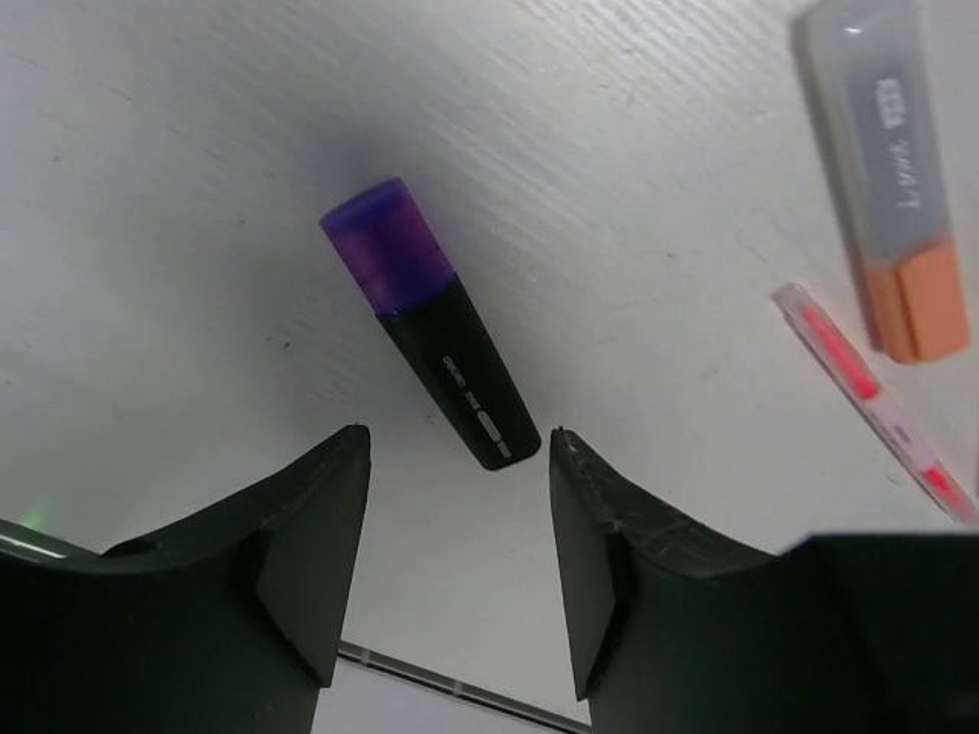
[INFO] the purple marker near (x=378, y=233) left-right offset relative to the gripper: Left by 2.2 centimeters.
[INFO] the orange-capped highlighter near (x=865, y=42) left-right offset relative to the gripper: Right by 9.9 centimeters.
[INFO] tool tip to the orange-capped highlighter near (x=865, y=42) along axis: 7.2 centimeters.
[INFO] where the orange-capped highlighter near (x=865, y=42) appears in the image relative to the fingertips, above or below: Above.
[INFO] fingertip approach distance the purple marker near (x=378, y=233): 5.0 centimeters.
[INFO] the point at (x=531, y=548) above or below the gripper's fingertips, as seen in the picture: Below.
